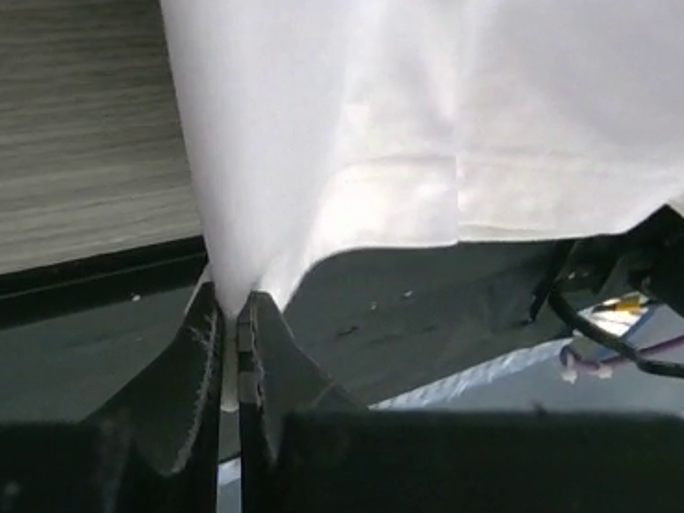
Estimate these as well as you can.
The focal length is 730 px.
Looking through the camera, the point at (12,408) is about 21.9 centimeters away.
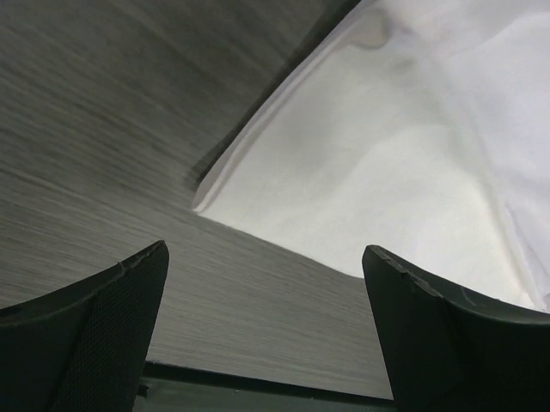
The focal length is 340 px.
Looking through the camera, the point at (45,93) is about 12.5 centimeters away.
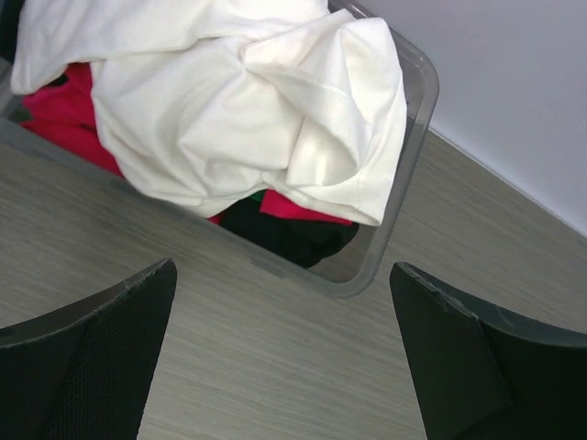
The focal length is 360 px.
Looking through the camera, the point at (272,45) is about 27.4 centimeters away.
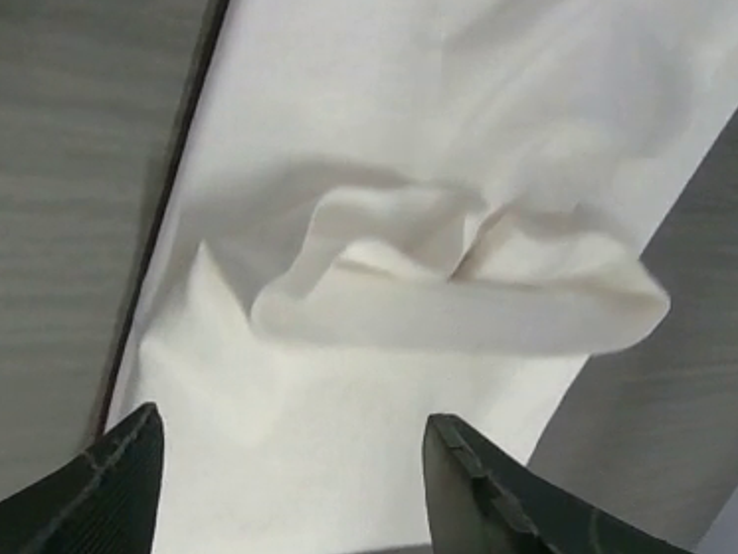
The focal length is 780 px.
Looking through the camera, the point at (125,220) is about 24.9 centimeters away.
